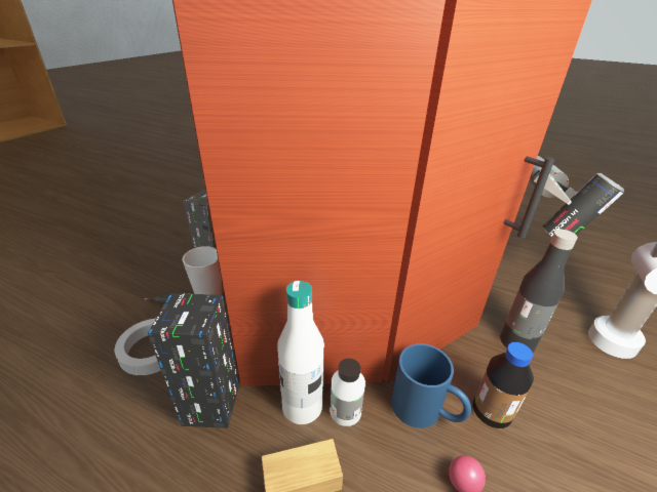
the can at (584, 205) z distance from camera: 66 cm.
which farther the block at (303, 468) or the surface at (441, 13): The block at (303, 468).
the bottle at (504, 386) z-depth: 50 cm.
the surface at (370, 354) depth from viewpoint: 56 cm.
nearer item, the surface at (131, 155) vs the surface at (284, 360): The surface at (284, 360).
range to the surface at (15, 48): 154 cm.
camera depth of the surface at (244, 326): 52 cm.
